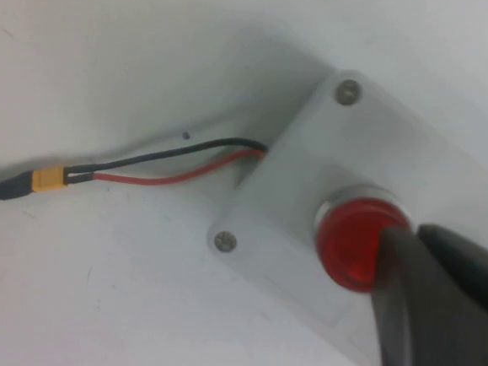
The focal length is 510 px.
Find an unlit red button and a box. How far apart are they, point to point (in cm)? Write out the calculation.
Unlit red button: at (356, 244), depth ≈ 14.2 cm
Box: at (289, 180), depth ≈ 15.8 cm
Gap across the image ≈ 2.4 cm
Depth gap = 15.8 - 14.2 = 1.6 cm
Total distance = √(gap across the image² + depth gap²) = √(2.4² + 1.6²) = 2.9 cm
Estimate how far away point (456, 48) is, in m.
0.207
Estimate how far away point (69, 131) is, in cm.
24.2
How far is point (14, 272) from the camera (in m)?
0.261
